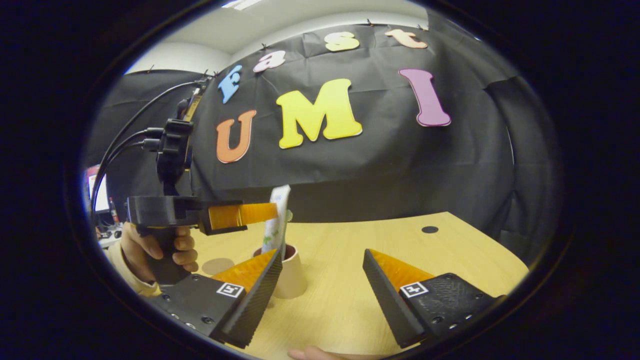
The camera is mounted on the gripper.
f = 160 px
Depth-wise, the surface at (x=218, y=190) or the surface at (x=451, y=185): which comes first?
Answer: The surface at (x=451, y=185).
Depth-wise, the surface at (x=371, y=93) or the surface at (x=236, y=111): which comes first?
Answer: The surface at (x=371, y=93).
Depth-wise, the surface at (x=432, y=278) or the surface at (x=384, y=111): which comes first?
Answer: The surface at (x=432, y=278).
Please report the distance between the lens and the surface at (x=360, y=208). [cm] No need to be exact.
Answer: 56 cm.
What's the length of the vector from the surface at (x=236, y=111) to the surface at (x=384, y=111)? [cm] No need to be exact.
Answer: 76 cm.
